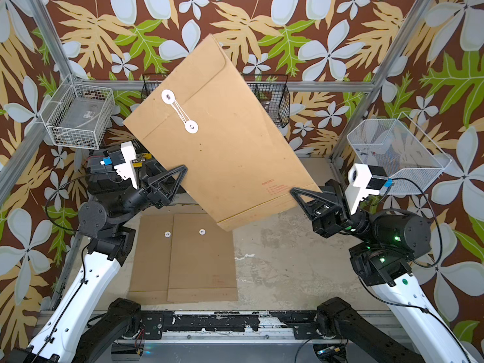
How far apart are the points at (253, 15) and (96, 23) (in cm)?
52.0
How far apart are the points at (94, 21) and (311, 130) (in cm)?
98.6
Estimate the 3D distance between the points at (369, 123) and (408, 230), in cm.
79.1
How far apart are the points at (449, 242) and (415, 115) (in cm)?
39.4
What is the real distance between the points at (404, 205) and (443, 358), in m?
0.545
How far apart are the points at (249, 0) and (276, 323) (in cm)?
102.2
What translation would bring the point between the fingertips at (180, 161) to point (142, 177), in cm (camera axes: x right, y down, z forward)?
-7.7, 3.4, -1.7
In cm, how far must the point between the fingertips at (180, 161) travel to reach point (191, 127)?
10.4
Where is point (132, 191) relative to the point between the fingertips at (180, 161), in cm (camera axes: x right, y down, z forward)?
-10.1, 6.4, -0.9
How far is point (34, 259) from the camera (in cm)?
74.5
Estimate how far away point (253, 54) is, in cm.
87.2
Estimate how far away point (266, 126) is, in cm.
38.9
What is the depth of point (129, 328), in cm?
65.0
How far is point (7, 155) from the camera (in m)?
0.646
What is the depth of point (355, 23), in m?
0.795
